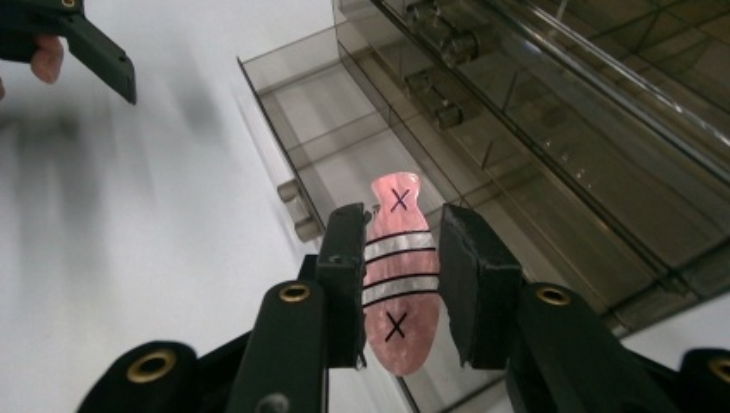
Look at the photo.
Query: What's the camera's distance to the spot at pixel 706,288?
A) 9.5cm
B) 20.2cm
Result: A
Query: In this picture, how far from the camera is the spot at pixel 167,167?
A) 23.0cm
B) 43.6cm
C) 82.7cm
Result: A
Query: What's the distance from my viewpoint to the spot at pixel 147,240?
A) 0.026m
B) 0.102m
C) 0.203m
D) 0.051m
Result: C
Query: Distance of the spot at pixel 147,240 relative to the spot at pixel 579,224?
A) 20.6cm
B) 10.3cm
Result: A
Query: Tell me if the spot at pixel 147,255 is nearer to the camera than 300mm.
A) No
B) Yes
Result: B
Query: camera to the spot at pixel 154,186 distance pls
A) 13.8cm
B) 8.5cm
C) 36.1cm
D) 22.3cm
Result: D
